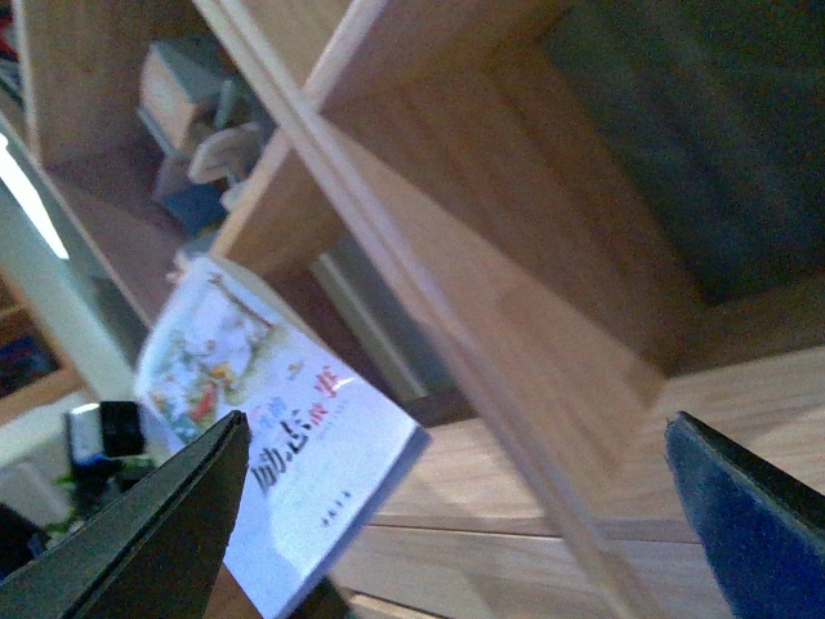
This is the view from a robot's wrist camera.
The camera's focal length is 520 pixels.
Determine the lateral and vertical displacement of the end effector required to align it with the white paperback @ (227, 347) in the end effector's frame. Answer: left 12.7 centimeters and down 11.1 centimeters
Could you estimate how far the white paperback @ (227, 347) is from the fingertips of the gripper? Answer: 25.9 centimeters
